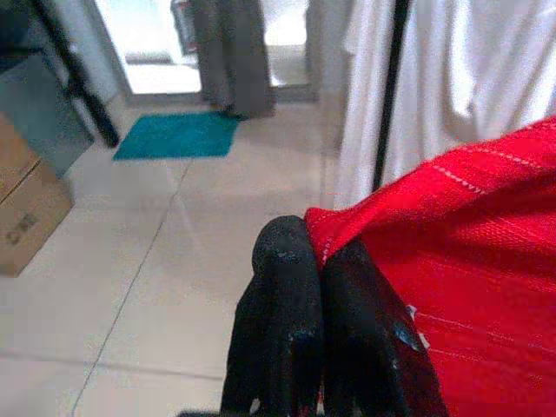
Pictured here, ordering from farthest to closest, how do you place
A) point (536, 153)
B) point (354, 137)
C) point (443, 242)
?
point (354, 137)
point (443, 242)
point (536, 153)

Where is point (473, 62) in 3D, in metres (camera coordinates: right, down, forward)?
(0.311, -0.238, 0.565)

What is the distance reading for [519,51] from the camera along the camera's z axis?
0.49 meters

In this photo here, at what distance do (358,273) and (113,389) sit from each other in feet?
3.19

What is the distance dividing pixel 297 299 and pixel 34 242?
1.30 metres

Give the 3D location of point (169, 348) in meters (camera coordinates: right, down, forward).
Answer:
(-0.285, 0.355, 0.884)

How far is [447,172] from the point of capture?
7.3cm

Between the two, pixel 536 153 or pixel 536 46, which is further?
pixel 536 46

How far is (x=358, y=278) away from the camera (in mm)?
66

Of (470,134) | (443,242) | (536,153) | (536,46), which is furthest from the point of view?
(470,134)

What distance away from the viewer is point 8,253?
1.01 meters

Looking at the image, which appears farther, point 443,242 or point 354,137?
point 354,137

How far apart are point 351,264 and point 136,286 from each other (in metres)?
1.05

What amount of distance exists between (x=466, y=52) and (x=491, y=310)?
1.909ft

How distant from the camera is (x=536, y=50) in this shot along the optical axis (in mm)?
479

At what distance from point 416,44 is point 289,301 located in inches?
26.38

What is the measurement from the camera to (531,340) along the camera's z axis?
114 mm

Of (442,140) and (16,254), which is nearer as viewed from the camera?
(442,140)

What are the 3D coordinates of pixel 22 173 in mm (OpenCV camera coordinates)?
(-779, -106, 1040)

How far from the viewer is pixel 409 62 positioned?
0.64 metres

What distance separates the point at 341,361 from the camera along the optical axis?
0.06 metres

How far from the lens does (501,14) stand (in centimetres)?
50.9

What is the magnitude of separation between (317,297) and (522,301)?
0.271 ft
